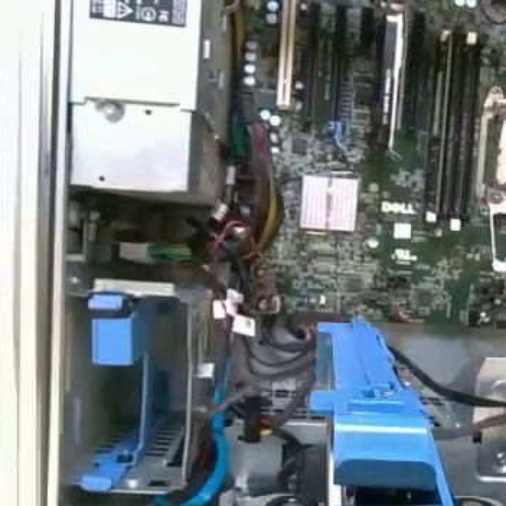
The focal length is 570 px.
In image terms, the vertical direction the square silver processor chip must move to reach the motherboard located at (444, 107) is up.
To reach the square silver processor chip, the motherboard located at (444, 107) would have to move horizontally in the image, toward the left.
